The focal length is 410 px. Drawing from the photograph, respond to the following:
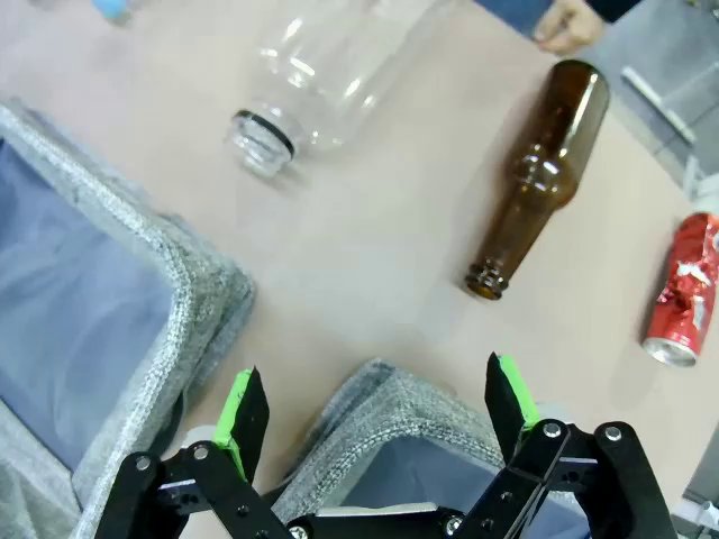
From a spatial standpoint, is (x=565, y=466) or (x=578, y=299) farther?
(x=578, y=299)

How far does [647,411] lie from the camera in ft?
0.91

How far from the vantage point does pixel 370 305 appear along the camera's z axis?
255 mm

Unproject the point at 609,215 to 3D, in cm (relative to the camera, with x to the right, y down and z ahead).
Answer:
(20.0, -5.0, 28.5)

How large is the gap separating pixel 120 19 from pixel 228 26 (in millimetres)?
102

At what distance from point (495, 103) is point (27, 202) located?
14.11 inches

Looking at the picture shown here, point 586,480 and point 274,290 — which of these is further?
point 274,290

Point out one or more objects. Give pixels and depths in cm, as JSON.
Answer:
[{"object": "red can", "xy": [682, 290], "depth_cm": 25.1}]

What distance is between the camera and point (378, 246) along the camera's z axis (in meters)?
0.26

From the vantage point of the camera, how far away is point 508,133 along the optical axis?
0.28m

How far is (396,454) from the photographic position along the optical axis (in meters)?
0.24

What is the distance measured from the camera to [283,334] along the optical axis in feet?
0.81

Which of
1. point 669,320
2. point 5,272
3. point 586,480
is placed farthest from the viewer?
point 669,320

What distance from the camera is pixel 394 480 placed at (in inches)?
9.43

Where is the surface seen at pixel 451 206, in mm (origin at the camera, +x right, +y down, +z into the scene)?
(61, -48, 268)

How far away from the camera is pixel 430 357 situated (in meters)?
0.26

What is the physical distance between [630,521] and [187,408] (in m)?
0.24

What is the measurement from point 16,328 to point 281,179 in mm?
224
